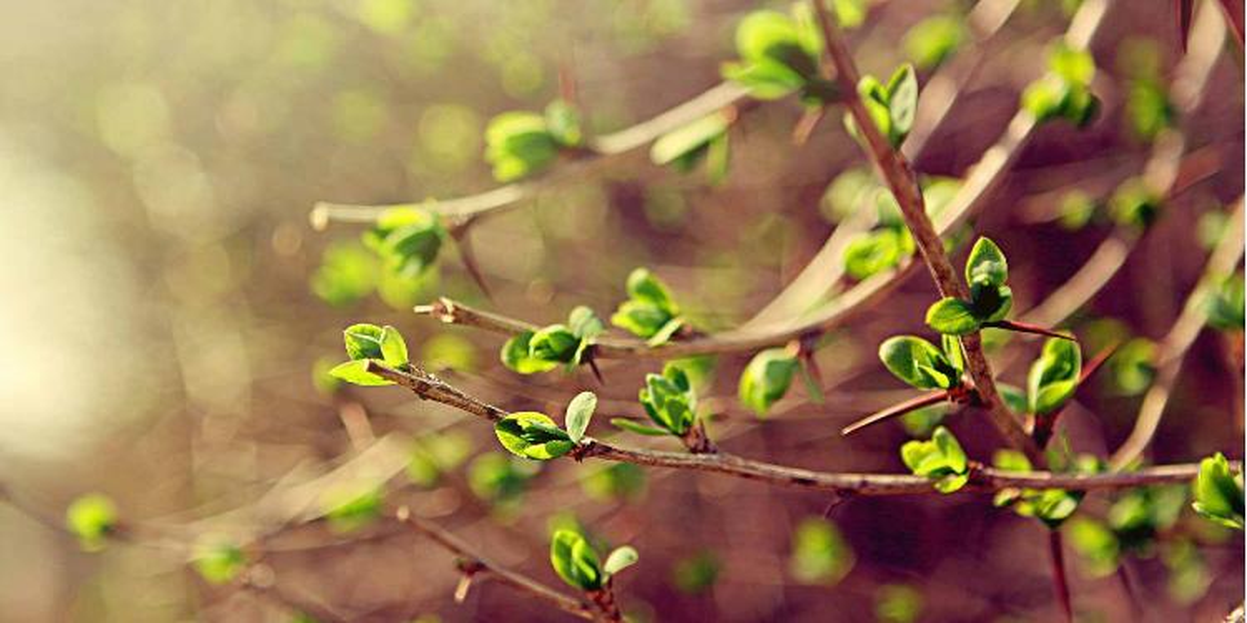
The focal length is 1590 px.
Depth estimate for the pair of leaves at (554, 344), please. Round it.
Close to 24 cm.
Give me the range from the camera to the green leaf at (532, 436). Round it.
About 21 cm.
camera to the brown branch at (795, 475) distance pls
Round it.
Depth: 23 cm.
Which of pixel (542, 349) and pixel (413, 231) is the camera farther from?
Pixel (413, 231) lies farther out.
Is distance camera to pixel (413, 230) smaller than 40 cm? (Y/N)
Y.
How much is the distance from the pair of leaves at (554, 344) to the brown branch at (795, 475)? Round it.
Around 4 cm, point to point.
